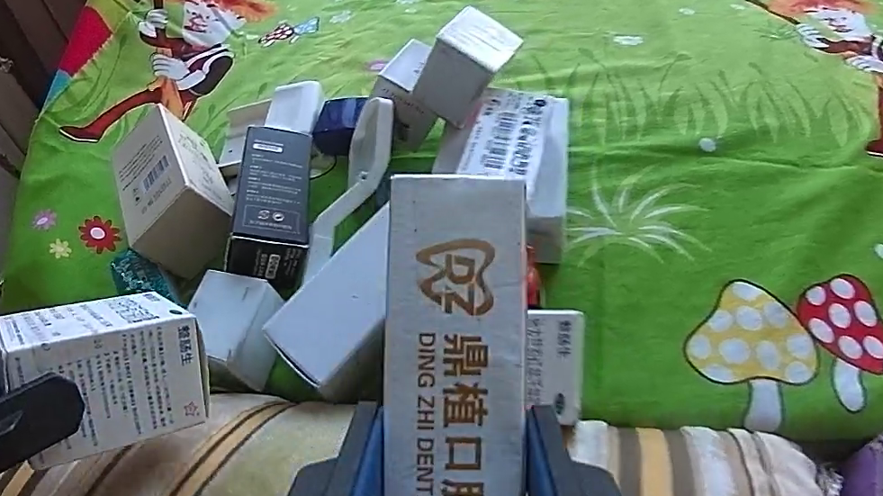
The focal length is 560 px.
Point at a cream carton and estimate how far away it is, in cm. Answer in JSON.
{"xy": [455, 231], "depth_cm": 11.9}
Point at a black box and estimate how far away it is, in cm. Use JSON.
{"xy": [270, 207], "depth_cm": 26.0}
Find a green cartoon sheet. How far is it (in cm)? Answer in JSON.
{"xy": [835, 219], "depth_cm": 24.9}
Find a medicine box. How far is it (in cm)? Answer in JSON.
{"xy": [175, 202], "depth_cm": 26.2}
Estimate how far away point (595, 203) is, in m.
0.284
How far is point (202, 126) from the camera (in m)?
0.398
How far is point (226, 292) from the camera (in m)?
0.248
